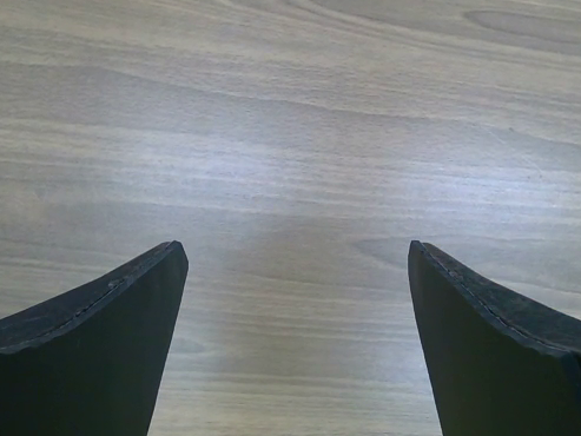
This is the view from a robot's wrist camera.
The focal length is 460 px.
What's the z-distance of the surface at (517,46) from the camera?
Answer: 27.3 centimetres
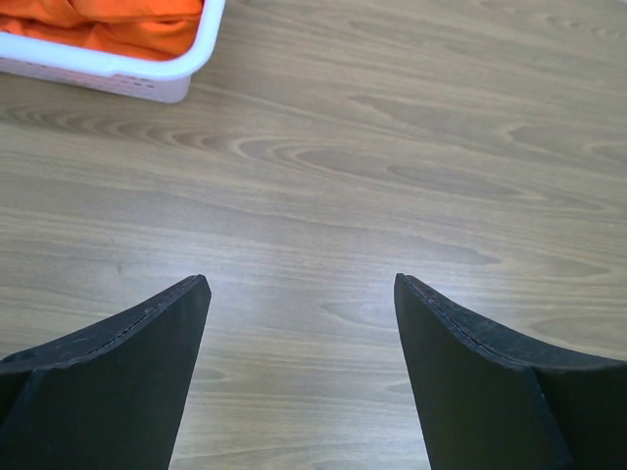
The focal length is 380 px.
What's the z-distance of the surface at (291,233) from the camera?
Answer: 36.0 centimetres
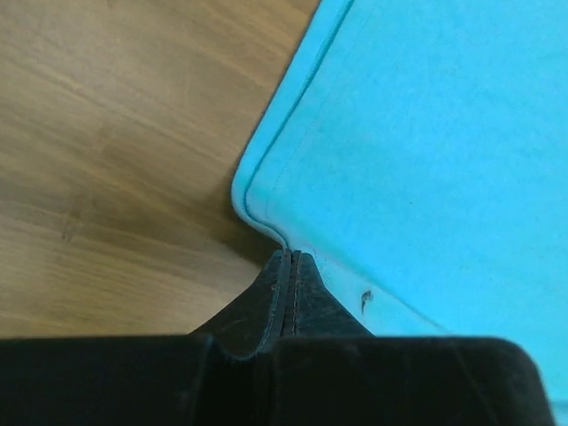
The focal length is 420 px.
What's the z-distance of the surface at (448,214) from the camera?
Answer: 25.4 centimetres
